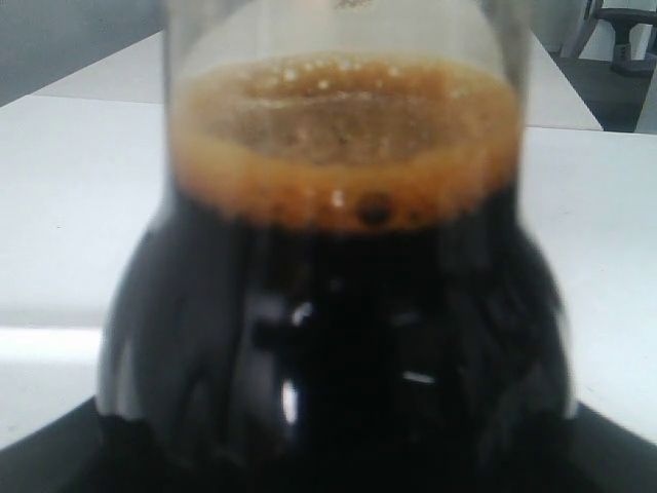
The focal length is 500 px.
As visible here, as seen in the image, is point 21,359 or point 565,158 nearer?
point 21,359

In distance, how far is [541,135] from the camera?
492 millimetres

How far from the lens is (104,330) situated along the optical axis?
273 millimetres

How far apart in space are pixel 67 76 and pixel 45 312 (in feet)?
1.730

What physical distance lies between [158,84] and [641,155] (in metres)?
0.553

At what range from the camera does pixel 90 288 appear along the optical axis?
312 millimetres

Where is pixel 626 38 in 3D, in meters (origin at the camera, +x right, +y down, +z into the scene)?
(1.007, -0.623, 1.715)

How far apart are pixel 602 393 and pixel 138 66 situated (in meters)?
0.720

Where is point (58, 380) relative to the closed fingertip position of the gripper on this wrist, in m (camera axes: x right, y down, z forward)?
(-0.130, 0.043, 0.124)

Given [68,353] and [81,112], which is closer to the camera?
[68,353]

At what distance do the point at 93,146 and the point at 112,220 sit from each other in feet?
0.501

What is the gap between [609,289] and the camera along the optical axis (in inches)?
11.74

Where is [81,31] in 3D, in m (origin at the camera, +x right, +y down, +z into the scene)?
(-0.581, -0.456, 1.207)

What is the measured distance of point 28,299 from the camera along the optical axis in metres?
0.304

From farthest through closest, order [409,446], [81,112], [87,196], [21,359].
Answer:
[81,112]
[87,196]
[21,359]
[409,446]

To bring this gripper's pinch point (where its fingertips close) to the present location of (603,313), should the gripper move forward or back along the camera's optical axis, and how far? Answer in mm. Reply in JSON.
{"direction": "forward", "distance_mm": 162}

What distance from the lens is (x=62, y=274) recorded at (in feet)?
1.062

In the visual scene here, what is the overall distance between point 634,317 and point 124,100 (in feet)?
1.862

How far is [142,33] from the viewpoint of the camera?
56.82 inches

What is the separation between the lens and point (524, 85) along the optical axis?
1.984 feet

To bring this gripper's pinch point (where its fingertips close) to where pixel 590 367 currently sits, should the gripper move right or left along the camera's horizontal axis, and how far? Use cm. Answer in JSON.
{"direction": "right", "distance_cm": 12.8}

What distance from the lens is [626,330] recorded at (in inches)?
10.62

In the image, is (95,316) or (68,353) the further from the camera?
(95,316)

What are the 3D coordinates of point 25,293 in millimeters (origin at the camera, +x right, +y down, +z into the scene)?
(-183, 42, 309)

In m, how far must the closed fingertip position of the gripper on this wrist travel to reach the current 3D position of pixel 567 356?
0.185

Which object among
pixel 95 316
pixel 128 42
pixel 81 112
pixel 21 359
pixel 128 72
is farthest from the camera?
pixel 128 42
